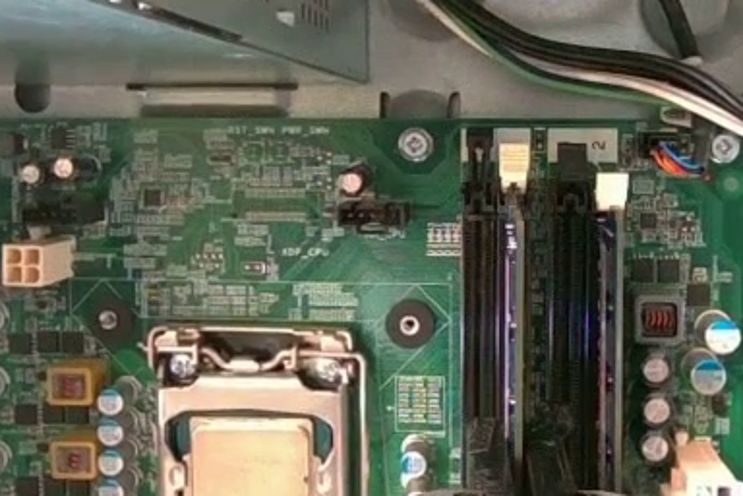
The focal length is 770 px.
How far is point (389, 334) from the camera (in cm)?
18.4
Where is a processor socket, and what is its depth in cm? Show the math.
Pixel: (248, 454)
Edges: (157, 452), (367, 441)
Apparent span = √((367 - 157)² + (452 - 441)²) = 210 px
Real span ≈ 5.0 cm
Distance = focal length · real span / apparent span = 770 · 5.0 / 210 = 18.3 cm
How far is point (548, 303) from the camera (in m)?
0.171
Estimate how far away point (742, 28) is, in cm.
18.9
